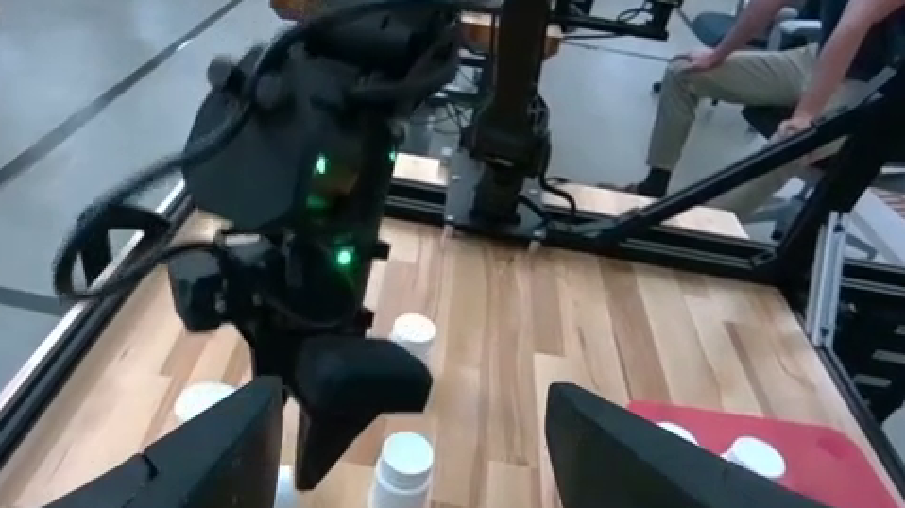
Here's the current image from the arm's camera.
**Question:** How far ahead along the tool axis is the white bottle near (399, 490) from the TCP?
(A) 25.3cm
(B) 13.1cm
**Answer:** A

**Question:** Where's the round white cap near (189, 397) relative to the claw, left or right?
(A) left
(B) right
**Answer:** A

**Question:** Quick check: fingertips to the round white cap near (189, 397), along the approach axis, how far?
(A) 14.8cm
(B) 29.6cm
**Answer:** B

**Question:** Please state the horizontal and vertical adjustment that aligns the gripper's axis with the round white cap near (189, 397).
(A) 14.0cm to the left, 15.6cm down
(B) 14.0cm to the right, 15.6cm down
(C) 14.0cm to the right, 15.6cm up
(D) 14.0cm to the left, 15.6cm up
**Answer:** A

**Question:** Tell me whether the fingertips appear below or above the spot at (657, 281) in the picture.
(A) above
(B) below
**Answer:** B

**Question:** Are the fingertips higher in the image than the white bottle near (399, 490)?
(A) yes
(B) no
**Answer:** A

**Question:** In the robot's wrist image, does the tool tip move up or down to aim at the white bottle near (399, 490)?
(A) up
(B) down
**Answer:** B

